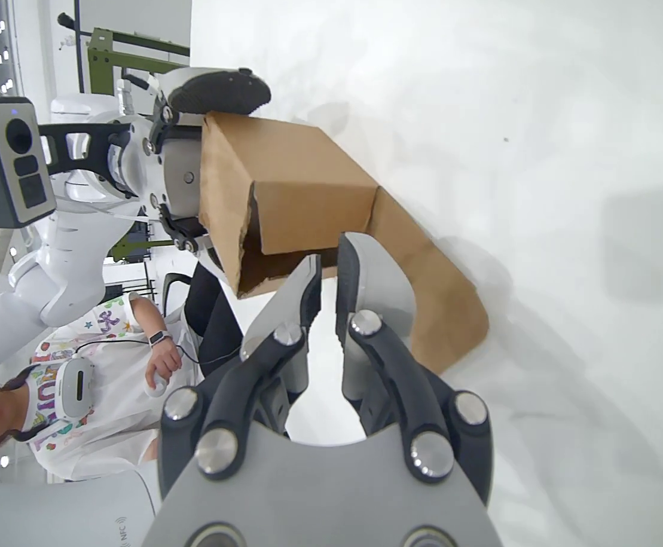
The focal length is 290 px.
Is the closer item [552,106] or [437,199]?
[552,106]

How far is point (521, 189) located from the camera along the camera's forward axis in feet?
0.351

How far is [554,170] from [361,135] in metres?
0.111

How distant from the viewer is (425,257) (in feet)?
0.481

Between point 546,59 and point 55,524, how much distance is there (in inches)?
23.84

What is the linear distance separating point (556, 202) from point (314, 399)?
0.273 meters

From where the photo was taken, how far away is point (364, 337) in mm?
83

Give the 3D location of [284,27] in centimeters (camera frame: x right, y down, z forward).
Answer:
(-4.1, -20.7, 21.9)

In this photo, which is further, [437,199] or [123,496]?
[123,496]

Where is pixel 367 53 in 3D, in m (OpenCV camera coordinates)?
(0.020, -0.129, 0.155)

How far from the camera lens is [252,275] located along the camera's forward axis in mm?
167

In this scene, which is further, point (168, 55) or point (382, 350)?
point (168, 55)

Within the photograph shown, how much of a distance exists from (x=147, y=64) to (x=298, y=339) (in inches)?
36.13

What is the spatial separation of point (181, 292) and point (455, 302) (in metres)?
1.067

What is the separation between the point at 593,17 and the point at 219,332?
842mm

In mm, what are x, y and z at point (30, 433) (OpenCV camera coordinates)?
(-760, 408, 677)

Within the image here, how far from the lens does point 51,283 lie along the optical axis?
408mm

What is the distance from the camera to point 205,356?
833 millimetres

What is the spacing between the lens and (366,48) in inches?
6.14

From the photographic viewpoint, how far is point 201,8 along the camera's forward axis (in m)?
0.372

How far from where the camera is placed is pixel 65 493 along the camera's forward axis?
0.361 meters

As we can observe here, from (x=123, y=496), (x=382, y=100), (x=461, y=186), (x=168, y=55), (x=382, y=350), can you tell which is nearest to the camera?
(x=382, y=350)

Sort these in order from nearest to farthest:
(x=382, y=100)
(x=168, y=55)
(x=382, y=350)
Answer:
1. (x=382, y=350)
2. (x=382, y=100)
3. (x=168, y=55)
